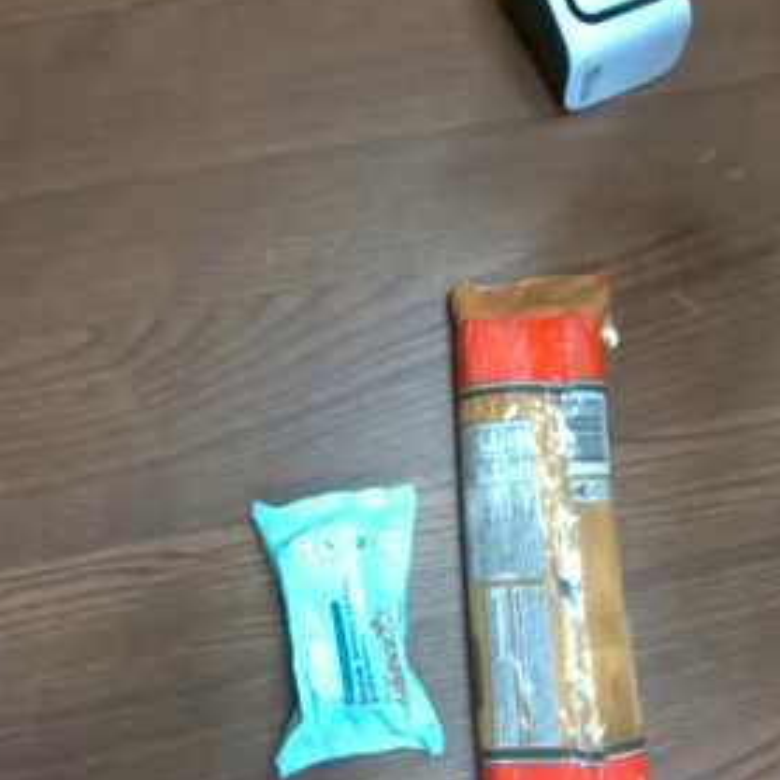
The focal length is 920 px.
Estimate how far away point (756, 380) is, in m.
0.55
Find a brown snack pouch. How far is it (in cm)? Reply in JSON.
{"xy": [562, 736], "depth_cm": 43.4}
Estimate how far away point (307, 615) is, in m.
0.45
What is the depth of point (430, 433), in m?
0.52
